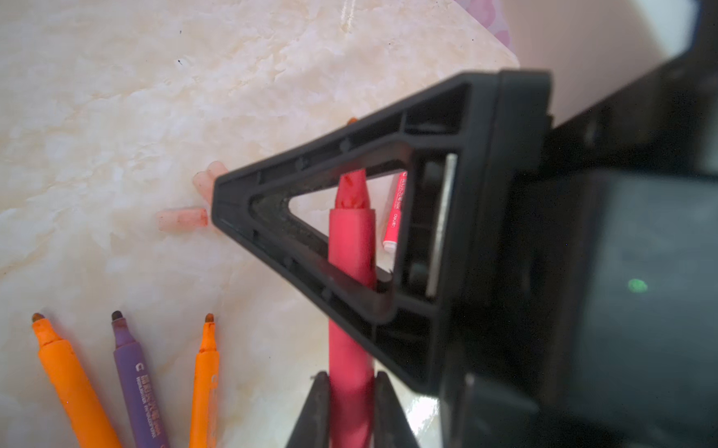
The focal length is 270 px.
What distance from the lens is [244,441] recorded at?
0.18 m

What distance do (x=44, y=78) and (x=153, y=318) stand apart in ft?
0.84

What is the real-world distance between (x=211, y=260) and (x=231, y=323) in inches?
2.07

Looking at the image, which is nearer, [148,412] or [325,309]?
[325,309]

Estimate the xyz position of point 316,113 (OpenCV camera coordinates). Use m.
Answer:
(-0.050, -0.119, 0.319)

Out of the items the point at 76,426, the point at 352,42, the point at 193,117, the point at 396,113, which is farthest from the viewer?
the point at 352,42

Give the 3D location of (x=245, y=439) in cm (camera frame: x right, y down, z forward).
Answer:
(-7.8, 13.9, 18.3)

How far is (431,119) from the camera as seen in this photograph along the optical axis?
5.9 centimetres

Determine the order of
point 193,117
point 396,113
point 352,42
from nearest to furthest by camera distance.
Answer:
point 396,113 → point 193,117 → point 352,42

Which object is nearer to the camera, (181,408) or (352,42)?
(181,408)

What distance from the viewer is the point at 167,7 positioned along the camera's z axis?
0.33m

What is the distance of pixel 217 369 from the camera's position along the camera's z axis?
0.19 meters

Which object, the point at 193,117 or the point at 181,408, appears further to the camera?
the point at 193,117

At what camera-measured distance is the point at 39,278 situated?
192 millimetres

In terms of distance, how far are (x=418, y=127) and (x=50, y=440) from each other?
268 mm

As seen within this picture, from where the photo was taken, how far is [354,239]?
0.09 meters

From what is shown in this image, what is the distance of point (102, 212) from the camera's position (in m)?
0.22

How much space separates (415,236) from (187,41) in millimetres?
388

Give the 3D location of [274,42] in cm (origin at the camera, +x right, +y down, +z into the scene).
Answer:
(-10.8, -21.6, 35.1)

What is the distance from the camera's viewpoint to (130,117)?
0.26 metres

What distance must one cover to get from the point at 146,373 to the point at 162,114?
0.23 meters

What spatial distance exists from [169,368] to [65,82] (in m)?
0.28

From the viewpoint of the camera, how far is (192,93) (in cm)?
29.0
